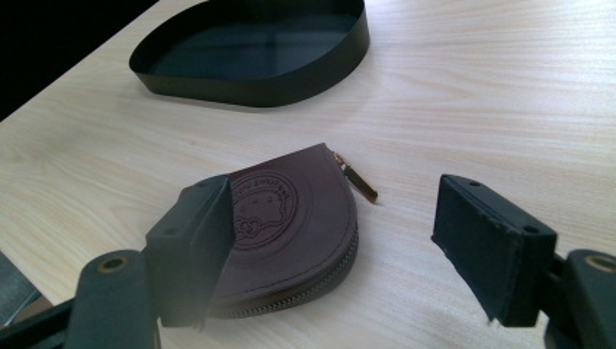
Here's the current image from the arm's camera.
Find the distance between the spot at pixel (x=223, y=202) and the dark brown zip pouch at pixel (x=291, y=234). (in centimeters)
approximately 8 cm

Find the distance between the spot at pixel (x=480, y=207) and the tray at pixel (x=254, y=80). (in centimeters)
approximately 21 cm

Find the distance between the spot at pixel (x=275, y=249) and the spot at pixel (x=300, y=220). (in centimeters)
approximately 2 cm

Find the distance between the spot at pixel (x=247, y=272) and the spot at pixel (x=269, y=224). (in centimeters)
approximately 3 cm

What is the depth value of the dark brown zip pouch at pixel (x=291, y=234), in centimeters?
approximately 16 cm

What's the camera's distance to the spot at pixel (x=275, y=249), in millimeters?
approximately 154 mm

